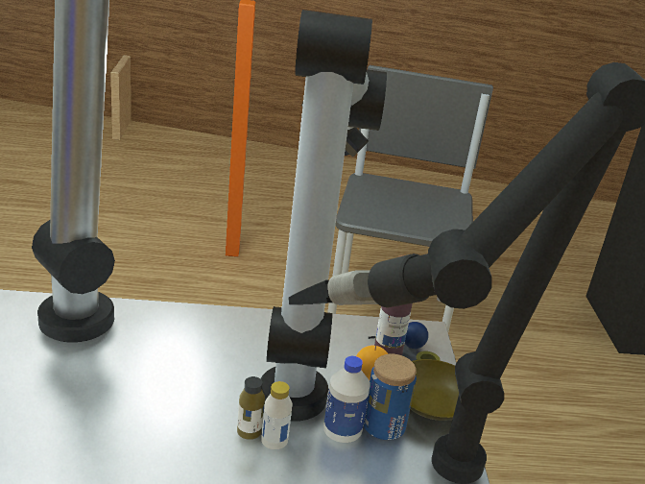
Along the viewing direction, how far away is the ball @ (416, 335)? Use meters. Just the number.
1.57
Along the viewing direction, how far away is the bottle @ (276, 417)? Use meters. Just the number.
1.28
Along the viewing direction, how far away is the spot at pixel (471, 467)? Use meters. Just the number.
1.27
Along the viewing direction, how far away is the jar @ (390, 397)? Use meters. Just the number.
1.30
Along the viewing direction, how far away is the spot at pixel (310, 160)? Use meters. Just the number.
1.20
